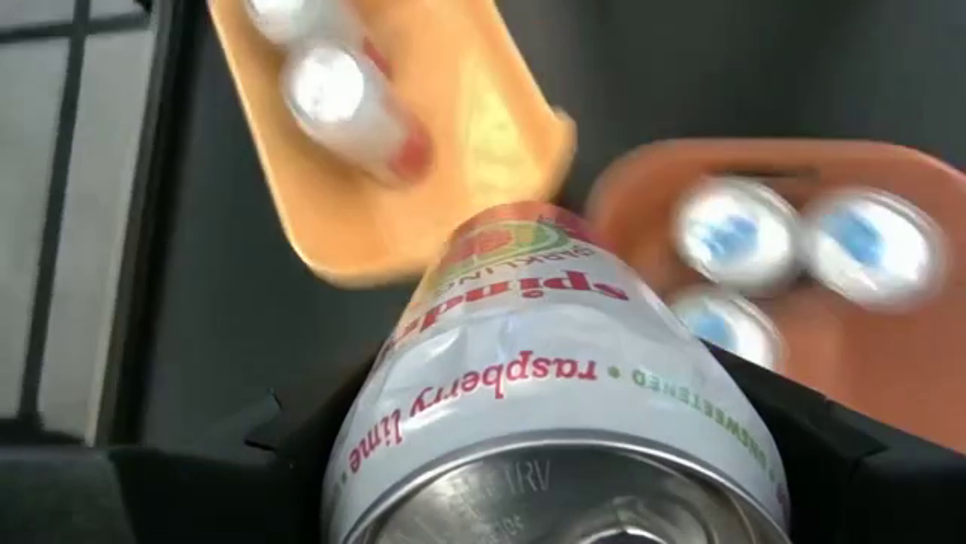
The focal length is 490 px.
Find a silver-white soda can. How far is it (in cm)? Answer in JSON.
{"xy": [873, 236], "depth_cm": 22.5}
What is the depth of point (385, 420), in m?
0.062
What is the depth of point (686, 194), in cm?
29.2
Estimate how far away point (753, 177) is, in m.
0.276
